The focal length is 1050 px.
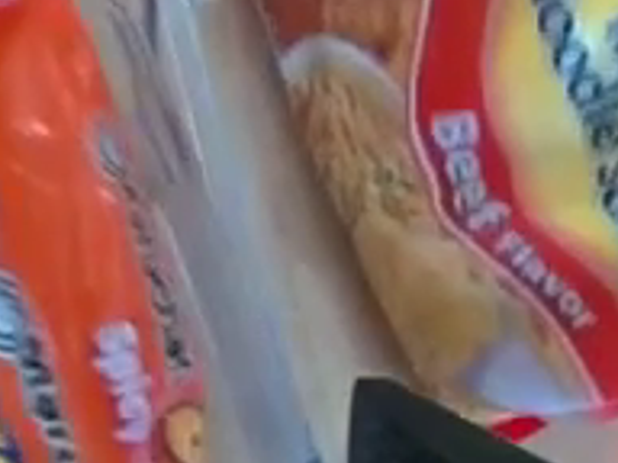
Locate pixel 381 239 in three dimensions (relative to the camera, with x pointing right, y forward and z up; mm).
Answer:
(15, 241, -2)

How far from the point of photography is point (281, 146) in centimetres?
25.4

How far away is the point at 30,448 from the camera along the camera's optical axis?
135mm

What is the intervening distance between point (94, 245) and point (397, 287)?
11.4 cm

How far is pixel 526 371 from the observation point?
0.232m

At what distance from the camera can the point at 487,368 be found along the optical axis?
23.8cm

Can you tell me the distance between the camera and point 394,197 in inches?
9.25

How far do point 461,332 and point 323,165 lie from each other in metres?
0.049

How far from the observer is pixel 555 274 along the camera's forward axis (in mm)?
217

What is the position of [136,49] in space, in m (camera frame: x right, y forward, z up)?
(-0.040, 0.242, 0.042)

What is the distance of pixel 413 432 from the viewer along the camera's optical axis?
0.316ft

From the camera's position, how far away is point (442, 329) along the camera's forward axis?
0.241m

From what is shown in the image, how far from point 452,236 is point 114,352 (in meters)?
0.105

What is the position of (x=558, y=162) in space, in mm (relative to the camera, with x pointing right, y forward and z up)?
(44, 208, 12)

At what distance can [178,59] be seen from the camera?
0.807 feet

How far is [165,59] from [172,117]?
1.4 cm
